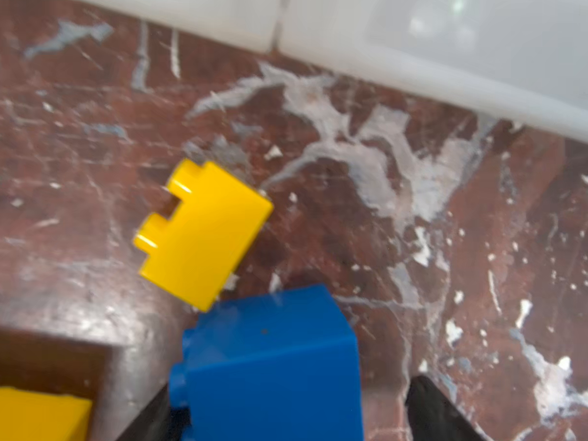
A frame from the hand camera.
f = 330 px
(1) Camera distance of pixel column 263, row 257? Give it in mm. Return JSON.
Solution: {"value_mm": 103}
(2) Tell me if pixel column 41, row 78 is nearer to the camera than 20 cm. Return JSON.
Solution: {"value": true}
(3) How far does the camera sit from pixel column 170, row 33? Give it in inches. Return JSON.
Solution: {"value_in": 3.4}
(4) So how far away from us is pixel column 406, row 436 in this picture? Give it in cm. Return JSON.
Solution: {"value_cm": 12.3}
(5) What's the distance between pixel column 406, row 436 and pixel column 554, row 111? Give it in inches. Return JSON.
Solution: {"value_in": 4.3}
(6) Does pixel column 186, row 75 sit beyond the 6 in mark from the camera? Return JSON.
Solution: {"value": false}
